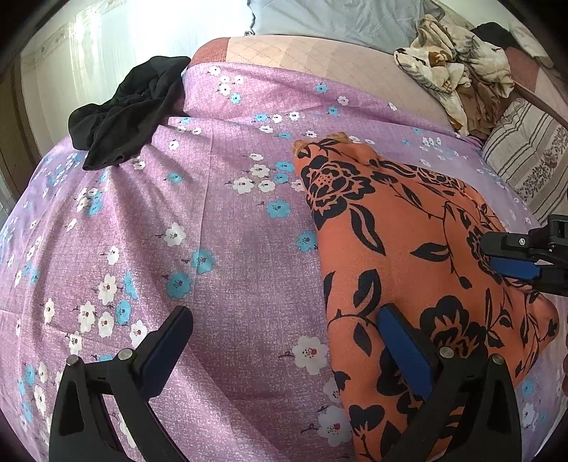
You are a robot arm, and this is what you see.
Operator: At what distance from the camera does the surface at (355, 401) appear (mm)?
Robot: 83
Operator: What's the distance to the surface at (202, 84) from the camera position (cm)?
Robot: 33.4
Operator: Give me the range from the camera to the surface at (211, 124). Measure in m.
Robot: 0.312
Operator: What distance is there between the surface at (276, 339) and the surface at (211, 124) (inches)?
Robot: 13.4
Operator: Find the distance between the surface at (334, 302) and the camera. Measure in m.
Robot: 0.115
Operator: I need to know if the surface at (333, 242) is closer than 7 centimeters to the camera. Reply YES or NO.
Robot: NO.
